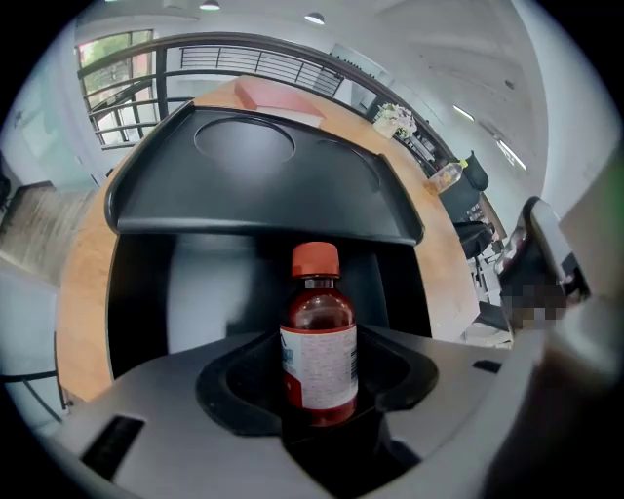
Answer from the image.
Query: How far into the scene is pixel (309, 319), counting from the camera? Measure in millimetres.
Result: 70
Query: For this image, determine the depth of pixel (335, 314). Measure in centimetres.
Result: 7.1
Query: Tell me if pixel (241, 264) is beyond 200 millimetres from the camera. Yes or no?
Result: no
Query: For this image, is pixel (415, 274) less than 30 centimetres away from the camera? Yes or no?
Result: yes
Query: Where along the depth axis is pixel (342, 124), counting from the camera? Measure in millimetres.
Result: 411
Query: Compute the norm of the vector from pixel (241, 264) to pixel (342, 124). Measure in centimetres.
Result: 56.3
